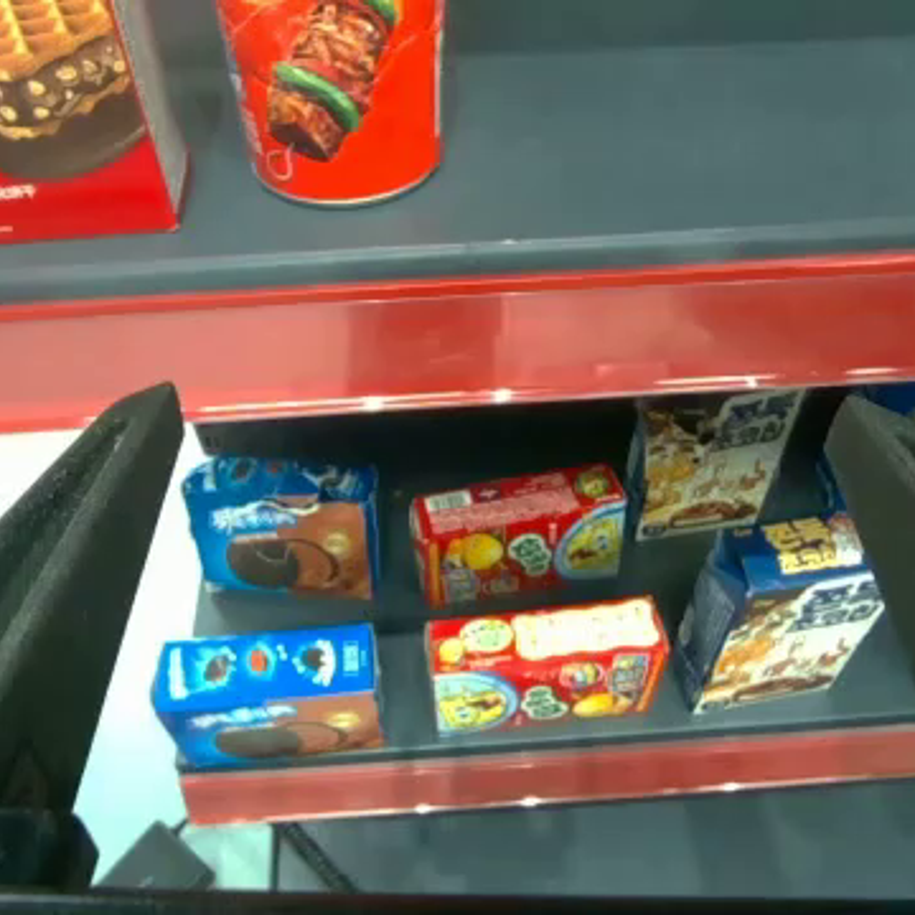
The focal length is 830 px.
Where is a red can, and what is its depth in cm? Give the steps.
Position in the image: (334, 59)
Endpoints: (240, 102), (438, 102)
Apparent span = 438 - 240 = 198 px
Actual span: about 6.3 cm
Depth = focal length * actual span / apparent span = 830 * 6.3 / 198 = 26.4 cm
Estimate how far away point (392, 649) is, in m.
0.625
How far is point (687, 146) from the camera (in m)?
0.297
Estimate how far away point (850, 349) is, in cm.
26.9
